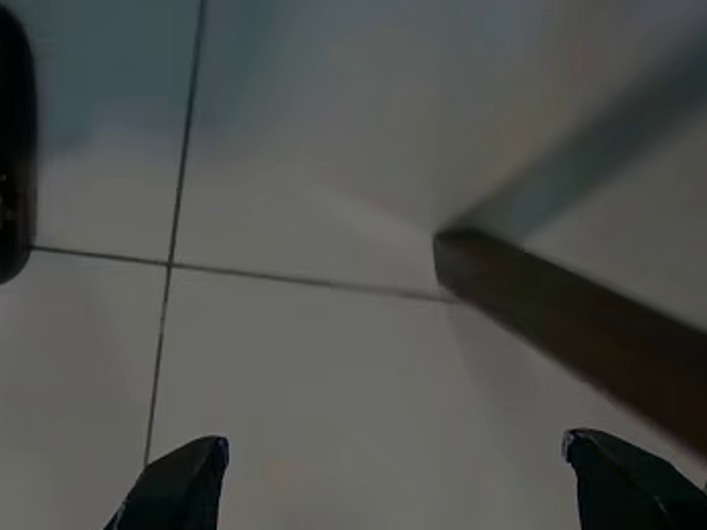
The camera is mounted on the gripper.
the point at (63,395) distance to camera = 61.7 cm
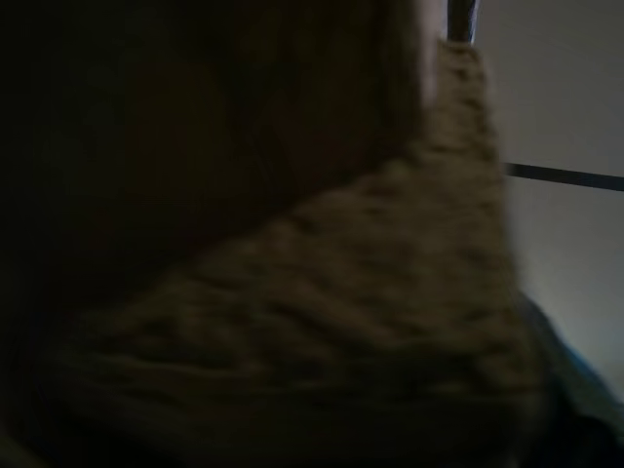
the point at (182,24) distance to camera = 8.5 cm
